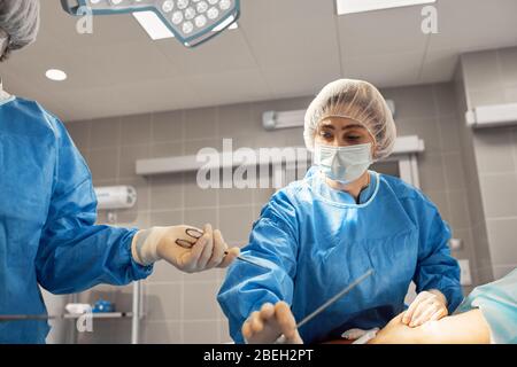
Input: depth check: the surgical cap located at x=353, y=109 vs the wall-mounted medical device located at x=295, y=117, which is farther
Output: The wall-mounted medical device
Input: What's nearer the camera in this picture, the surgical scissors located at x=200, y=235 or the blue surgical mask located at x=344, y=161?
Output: The surgical scissors
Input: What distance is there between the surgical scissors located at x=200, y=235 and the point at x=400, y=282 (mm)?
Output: 606 millimetres
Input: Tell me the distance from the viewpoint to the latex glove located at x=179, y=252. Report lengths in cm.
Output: 144.0 centimetres
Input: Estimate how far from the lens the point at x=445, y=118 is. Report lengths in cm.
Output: 367.2 centimetres
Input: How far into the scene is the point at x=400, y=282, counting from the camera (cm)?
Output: 179.5 centimetres
